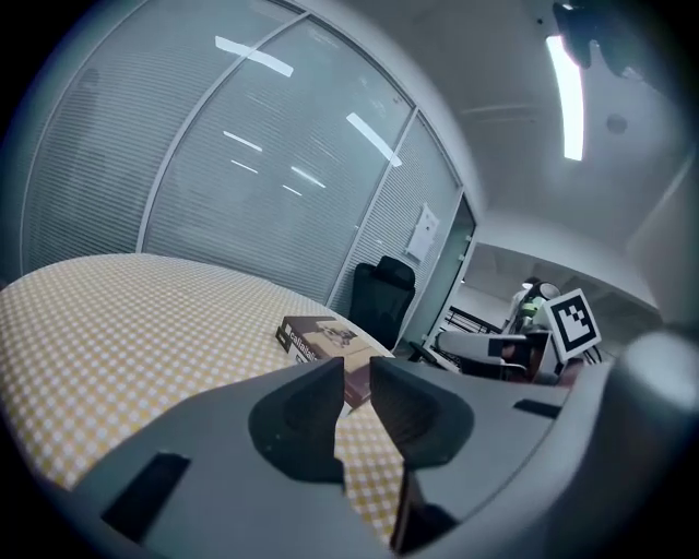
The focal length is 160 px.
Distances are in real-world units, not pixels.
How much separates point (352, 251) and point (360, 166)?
0.55 m

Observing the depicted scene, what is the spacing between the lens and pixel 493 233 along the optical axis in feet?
6.80

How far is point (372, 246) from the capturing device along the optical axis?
3.780ft

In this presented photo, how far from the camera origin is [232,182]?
1.938 feet

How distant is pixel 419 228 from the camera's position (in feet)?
4.50

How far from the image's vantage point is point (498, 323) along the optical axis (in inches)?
90.91

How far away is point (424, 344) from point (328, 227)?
7.630 feet

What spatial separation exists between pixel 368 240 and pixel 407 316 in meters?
1.04

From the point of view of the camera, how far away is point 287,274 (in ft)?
2.92

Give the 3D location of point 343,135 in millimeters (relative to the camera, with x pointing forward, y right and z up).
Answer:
(777, -44, 830)

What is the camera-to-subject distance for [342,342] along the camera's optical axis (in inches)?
13.91

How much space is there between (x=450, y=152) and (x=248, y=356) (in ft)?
6.91

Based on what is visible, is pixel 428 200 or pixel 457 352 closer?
pixel 457 352

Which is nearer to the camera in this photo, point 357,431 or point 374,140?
point 357,431

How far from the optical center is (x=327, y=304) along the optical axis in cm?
108.5

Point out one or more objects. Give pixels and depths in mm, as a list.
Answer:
- book (317, 336): 332 mm

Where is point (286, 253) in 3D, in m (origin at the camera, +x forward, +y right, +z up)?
(0.850, -0.347, 0.137)

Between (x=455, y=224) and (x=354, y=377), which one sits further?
(x=455, y=224)
